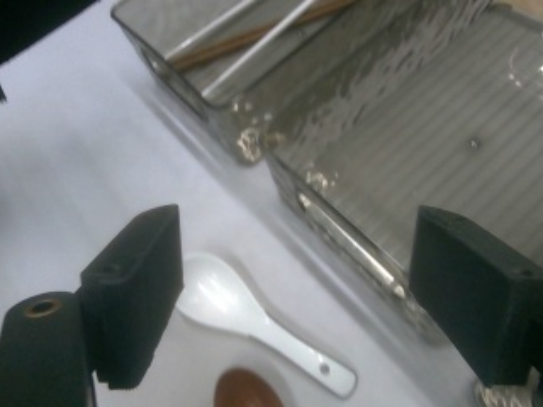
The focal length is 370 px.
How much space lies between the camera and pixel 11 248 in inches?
11.95

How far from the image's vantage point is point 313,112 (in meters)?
0.24

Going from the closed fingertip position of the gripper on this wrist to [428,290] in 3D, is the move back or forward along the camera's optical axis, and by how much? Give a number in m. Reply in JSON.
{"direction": "back", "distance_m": 0.020}

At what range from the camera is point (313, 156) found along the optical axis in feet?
0.93

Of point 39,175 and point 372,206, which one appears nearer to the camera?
point 372,206

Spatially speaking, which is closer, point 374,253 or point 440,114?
point 374,253

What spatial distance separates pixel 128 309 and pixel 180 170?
25.1 centimetres

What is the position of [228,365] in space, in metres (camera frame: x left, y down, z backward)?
(0.028, 0.105, -0.238)

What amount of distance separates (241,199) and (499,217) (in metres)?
0.18

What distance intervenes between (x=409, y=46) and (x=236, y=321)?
232 millimetres

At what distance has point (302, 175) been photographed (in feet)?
0.93

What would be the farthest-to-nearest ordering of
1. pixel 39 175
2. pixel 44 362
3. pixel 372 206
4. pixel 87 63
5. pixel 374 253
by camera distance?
pixel 87 63, pixel 39 175, pixel 372 206, pixel 374 253, pixel 44 362

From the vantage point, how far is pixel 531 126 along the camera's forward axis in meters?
0.27

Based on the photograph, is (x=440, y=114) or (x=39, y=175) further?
(x=39, y=175)

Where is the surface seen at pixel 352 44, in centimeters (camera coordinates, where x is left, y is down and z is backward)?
(-5.8, -11.5, -26.7)

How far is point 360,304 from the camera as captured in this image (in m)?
0.24

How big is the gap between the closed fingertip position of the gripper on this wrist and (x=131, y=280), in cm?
5.6

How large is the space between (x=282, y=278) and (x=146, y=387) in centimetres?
11.5

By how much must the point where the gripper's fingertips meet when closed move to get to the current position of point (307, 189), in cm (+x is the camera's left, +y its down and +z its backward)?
(-1.3, -1.4, -8.2)

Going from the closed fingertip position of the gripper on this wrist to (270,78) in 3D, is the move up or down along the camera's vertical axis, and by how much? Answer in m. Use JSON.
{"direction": "up", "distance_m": 0.086}

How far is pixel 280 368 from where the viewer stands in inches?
9.14

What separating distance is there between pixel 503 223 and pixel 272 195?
0.515 feet

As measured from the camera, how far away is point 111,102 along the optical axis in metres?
0.35

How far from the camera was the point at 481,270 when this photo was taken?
0.245 feet

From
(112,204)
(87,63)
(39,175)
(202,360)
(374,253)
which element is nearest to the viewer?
(374,253)

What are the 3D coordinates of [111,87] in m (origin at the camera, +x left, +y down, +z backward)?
(0.159, -0.116, -0.361)

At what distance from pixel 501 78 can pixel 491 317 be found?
0.28 metres
